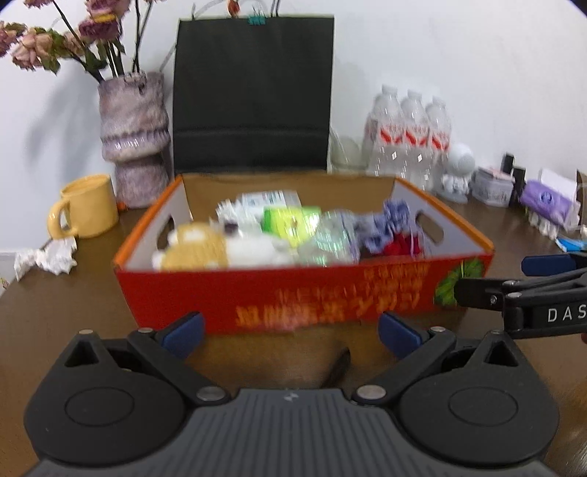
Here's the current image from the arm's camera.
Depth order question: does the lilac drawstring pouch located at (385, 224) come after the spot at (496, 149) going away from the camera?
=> no
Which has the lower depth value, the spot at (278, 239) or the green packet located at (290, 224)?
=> the spot at (278, 239)
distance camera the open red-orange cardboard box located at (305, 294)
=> 19.3 centimetres
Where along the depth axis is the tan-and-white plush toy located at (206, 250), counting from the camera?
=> 22.4 centimetres
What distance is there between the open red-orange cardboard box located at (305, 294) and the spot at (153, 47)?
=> 54.4 centimetres
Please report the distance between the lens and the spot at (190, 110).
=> 37.1 centimetres
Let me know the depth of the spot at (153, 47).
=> 38.0 centimetres
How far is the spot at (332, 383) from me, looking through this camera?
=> 17.5 centimetres
